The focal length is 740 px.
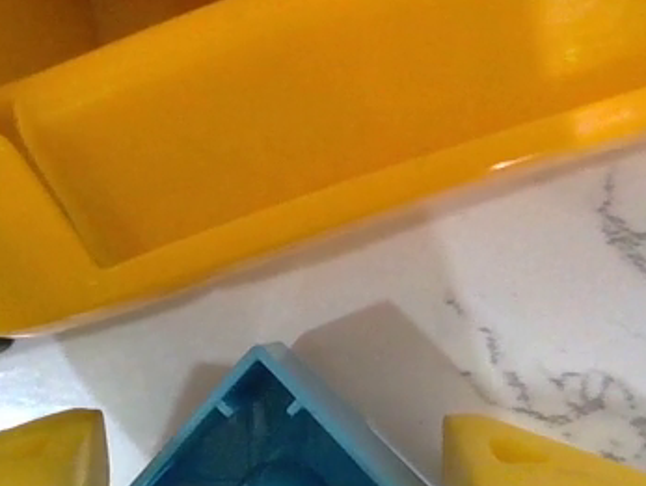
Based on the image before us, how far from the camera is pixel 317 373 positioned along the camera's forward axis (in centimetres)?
10.4

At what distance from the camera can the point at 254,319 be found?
10.6 centimetres

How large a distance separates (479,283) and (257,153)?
0.154 feet

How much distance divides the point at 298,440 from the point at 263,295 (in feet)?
0.071

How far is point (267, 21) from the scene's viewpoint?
0.060m

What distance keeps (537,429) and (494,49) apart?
5.6cm

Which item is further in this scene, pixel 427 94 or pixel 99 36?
pixel 99 36

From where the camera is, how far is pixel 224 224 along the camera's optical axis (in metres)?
0.071

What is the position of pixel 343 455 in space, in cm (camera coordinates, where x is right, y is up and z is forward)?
(0.2, -2.6, 9.2)

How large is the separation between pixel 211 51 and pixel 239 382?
0.138 ft

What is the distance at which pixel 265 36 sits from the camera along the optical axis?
2.38 inches

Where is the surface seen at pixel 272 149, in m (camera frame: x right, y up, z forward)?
(-0.005, 0.009, 0.067)

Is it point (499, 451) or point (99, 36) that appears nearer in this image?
point (499, 451)

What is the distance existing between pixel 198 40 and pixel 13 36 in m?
0.028

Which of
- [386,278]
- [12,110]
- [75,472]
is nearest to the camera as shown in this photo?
[12,110]

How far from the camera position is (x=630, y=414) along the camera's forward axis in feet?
0.325

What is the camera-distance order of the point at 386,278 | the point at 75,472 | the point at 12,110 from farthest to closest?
the point at 386,278 > the point at 75,472 > the point at 12,110

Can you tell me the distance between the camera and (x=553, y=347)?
0.101m

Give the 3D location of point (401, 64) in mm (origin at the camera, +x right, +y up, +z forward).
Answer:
(7, 16, 64)

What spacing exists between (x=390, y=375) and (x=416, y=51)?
0.173 ft

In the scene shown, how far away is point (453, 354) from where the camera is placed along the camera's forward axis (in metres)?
0.102

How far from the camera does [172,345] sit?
4.20 inches
